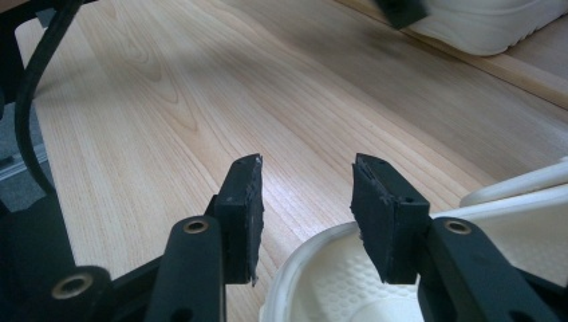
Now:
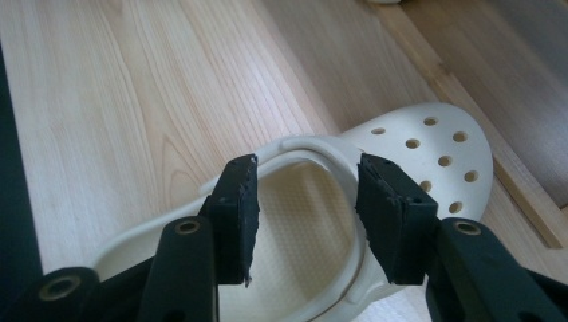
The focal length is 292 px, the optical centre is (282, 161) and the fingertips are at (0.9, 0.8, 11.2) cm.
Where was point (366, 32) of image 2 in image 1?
[485, 89]
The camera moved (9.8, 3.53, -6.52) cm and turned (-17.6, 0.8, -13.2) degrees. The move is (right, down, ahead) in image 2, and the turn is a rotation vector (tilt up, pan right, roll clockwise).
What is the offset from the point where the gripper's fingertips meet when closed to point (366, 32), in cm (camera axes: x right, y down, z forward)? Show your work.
Match in image 1: (485, 89)
Lens distortion: small
Without the rotation = (485, 89) rotated by (17.6, -0.8, 13.2) degrees = (523, 41)
Shift in x = 523 - 366 = 157 px
Pixels from centre = 523 - 282 = 241 px
Depth = (focal length × move right - pixels from centre × move ahead) / shift = (292 × 9.8 - 241 × (-6.52)) / 157 = (2861.6 - (-1571.32)) / 157 = 4432.92 / 157 = 28.2 cm
Right of the camera = (x - centre x) × depth / focal length = (366 - 282) × 28.2 / 292 = 8.1 cm
Down from the camera = (y - centre y) × depth / focal length = (32 - 161) × 28.2 / 292 = -12.5 cm
Offset = (right, down, depth) - fingertips = (8.1, -12.5, 28.2) - (0.9, 0.8, 11.2) = (7.2, -13.3, 17.0) cm
Between the fingers? no
